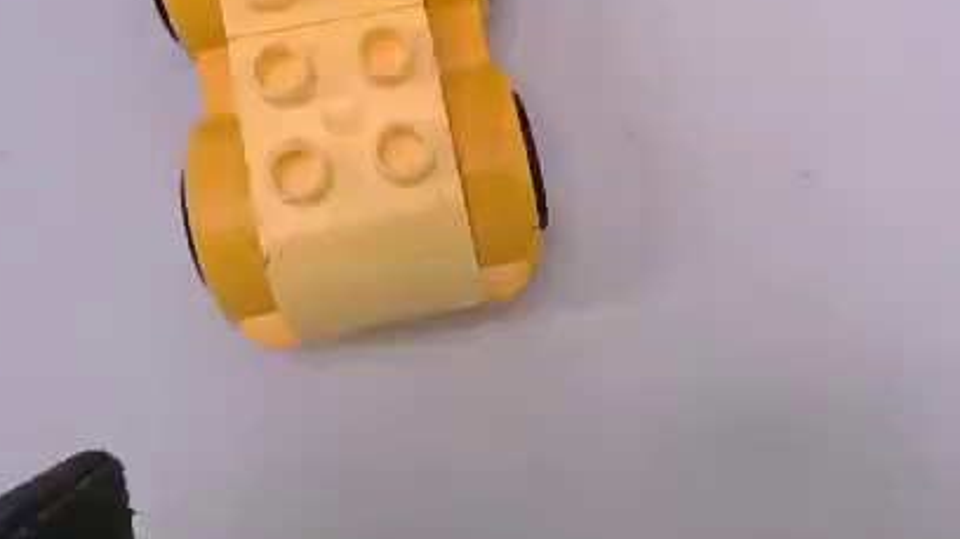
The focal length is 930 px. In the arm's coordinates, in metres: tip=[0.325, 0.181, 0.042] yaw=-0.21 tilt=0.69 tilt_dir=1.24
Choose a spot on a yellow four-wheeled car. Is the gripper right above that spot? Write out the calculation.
Yellow four-wheeled car: pixel (347, 57)
Where the gripper would land: (535, 446)
Error right in the picture ≈ -0.032 m
Error up in the picture ≈ 0.062 m
Picture right, in the arm's axes = (cos(yaw), sin(yaw)) = (cos(-0.21), sin(-0.21)) = (0.978, -0.208)
Picture up, in the arm's axes = (-sin(yaw), cos(yaw)) = (0.208, 0.978)
Move = error right × picture right + error up × picture up = -0.032 × (0.978, -0.208) + 0.062 × (0.208, 0.978) = (-0.018, 0.067) m
Target = tip + move = (0.325, 0.181) + (-0.018, 0.067) = (0.307, 0.248) m
Length of the move = √((-0.018)² + 0.067²) = 0.069 m
Lined up (within 0.02 m)? 0.069 ≥ 0.02, so no
